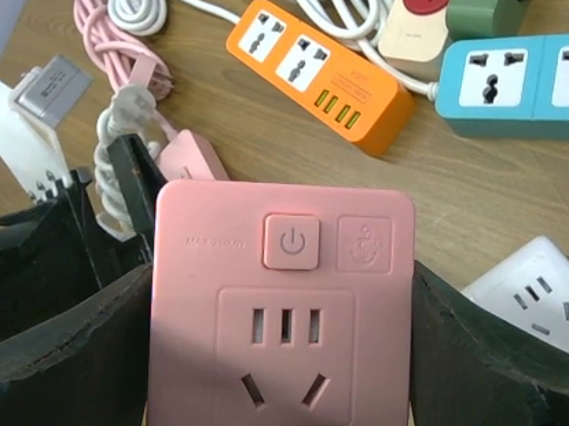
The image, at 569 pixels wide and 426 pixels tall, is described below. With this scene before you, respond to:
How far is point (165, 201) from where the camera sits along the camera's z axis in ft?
0.39

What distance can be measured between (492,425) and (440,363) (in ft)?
0.09

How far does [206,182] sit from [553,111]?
22.3 centimetres

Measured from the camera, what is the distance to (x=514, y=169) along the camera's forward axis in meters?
0.31

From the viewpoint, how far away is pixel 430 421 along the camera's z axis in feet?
0.37

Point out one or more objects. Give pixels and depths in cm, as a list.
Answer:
- plug (286, 419): 11.8 cm

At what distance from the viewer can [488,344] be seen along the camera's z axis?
87 millimetres

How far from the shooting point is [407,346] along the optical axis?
4.86 inches

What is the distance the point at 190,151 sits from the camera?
0.43 meters

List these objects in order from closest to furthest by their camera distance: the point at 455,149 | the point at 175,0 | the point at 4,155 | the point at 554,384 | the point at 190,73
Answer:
the point at 554,384, the point at 4,155, the point at 455,149, the point at 190,73, the point at 175,0

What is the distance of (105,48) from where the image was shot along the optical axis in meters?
0.51

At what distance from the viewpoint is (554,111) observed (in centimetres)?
27.4

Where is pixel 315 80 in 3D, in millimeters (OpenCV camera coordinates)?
(21, -90, 367)

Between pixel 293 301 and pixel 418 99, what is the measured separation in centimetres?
26.6

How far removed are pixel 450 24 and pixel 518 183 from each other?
10.1 centimetres

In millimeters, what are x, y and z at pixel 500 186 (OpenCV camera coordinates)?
(126, -16, 312)

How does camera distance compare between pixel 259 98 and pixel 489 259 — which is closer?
pixel 489 259

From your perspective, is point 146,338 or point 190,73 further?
point 190,73
